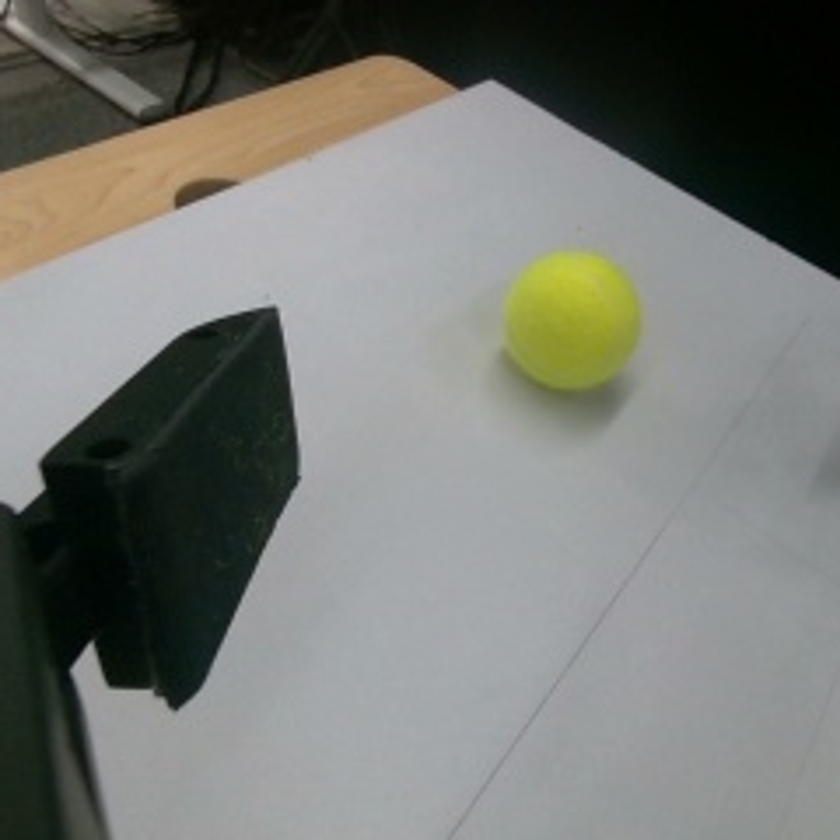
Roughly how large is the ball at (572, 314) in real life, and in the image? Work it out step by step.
Real span ≈ 6.7 cm
Edge pixels: (572, 250), (572, 393)
Apparent span = 393 - 250 = 143 px
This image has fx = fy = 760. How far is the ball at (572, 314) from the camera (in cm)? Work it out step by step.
Distance from the camera = focal length * real span / apparent span = 760 * 6.7 / 143 = 35.6 cm
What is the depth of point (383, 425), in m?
0.34
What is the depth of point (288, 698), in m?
0.25
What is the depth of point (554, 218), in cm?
49.4
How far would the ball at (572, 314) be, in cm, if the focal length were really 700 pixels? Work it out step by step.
Distance from the camera = focal length * real span / apparent span = 700 * 6.7 / 143 = 32.8 cm
